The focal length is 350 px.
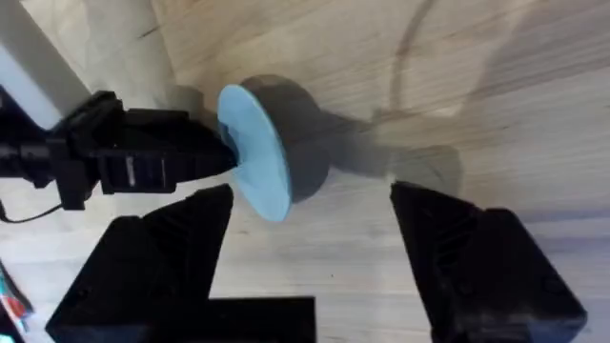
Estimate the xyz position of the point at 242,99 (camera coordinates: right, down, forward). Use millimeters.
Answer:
(-50, -50, 258)

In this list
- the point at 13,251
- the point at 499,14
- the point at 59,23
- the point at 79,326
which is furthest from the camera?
the point at 13,251

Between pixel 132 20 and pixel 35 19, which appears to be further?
pixel 35 19

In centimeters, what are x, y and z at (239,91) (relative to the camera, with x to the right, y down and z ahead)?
(-5.1, -5.5, 25.6)

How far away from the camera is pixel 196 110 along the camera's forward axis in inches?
13.01

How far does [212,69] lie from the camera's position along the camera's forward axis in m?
0.307

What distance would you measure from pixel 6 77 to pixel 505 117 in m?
0.325

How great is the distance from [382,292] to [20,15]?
0.345 m

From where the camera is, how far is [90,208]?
0.482 metres

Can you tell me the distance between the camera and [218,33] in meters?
0.292

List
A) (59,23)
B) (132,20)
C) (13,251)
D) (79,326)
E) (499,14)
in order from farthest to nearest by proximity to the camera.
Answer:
(13,251) > (59,23) > (132,20) > (499,14) > (79,326)

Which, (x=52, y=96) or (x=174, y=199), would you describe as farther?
(x=174, y=199)

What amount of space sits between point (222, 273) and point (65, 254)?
0.348 meters

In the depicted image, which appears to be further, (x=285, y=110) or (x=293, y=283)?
(x=293, y=283)

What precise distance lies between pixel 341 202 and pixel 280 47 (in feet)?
0.439

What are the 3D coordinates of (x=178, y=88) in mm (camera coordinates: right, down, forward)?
(-124, -75, 332)

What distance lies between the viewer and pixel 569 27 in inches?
7.43

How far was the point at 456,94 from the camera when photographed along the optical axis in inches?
8.86

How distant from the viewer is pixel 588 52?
7.43 inches

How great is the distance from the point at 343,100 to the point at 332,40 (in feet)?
0.143

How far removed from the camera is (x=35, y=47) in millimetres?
245

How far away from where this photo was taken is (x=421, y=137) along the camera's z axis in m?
0.244

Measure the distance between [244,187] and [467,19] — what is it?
21.9cm
